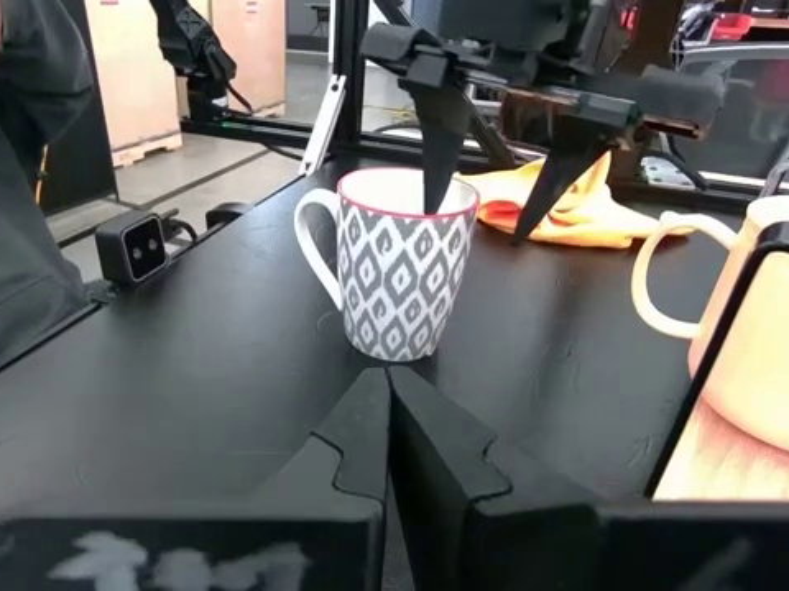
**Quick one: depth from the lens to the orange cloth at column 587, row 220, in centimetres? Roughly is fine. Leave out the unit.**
53

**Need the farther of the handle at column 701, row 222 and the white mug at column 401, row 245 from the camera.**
white mug

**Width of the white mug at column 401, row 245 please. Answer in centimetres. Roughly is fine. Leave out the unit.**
11

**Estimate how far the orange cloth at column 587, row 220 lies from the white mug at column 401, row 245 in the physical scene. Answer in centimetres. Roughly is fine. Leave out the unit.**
32

